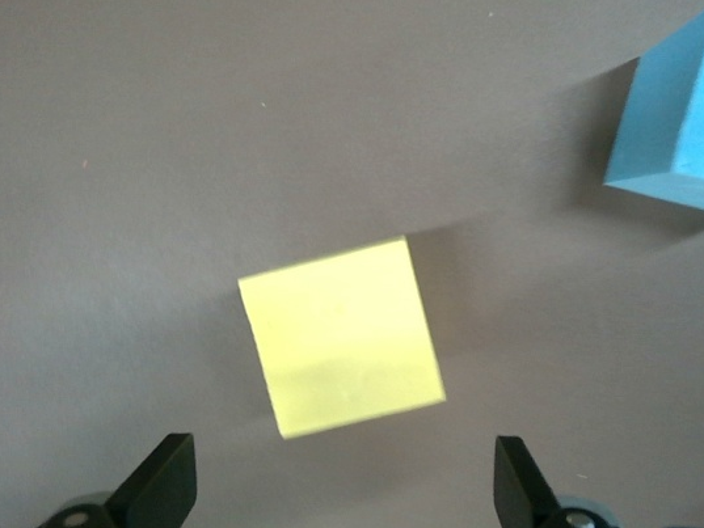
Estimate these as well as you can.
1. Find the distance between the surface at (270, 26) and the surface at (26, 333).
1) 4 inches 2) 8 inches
2)
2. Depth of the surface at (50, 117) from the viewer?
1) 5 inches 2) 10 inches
2)
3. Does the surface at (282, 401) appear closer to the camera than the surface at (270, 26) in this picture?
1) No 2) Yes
2)
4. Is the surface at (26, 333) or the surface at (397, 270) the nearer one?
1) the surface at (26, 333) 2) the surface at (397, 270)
2)
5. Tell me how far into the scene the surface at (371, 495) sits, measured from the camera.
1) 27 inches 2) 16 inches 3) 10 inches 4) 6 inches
3)
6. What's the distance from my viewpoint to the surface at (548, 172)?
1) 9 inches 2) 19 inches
1)
